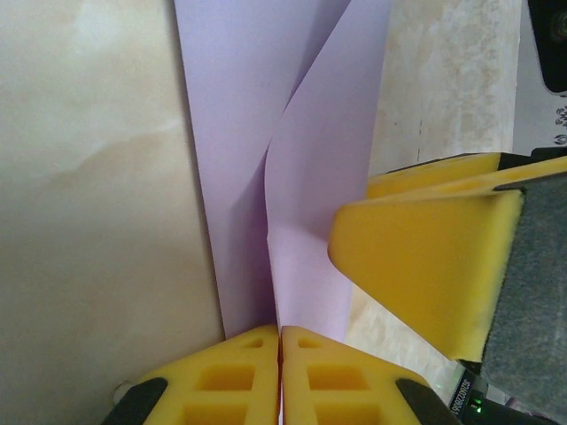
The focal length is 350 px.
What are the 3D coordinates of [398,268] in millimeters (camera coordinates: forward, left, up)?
(74, -26, -11)

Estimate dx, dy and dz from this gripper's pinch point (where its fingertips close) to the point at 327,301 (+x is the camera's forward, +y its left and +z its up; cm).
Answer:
(1.6, -1.5, 0.7)

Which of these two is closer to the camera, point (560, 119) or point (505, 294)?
point (505, 294)

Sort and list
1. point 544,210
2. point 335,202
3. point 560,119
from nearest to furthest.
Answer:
point 544,210 → point 335,202 → point 560,119

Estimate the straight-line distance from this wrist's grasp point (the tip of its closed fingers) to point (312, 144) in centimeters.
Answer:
5.5

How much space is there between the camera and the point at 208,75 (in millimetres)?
75

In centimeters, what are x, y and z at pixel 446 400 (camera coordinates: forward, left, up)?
(28.5, -13.9, -15.3)

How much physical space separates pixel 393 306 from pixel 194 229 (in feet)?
0.15

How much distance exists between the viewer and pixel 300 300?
10.1 cm

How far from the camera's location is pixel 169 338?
7.6cm

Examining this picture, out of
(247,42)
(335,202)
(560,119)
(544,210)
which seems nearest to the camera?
(544,210)

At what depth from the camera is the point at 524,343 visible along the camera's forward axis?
0.06 meters

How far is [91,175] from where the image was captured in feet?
0.20

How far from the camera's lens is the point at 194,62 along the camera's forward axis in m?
0.07

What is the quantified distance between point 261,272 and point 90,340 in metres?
0.04

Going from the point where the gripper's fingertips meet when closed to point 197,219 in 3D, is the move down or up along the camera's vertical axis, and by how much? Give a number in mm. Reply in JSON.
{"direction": "up", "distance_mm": 33}

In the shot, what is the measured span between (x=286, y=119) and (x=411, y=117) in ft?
0.33

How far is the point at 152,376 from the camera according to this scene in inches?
2.59

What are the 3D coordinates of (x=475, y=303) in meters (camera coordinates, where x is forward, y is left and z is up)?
(0.063, -0.036, -0.016)

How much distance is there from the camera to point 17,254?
0.175 feet

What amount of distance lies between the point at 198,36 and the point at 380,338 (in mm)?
148

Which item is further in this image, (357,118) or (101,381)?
(357,118)

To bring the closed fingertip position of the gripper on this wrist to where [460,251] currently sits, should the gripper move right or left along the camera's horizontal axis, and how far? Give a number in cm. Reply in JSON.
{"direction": "right", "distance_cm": 3.3}

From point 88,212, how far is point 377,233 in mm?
58

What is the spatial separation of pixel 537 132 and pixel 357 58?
0.48 m

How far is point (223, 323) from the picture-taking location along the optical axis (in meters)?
0.09
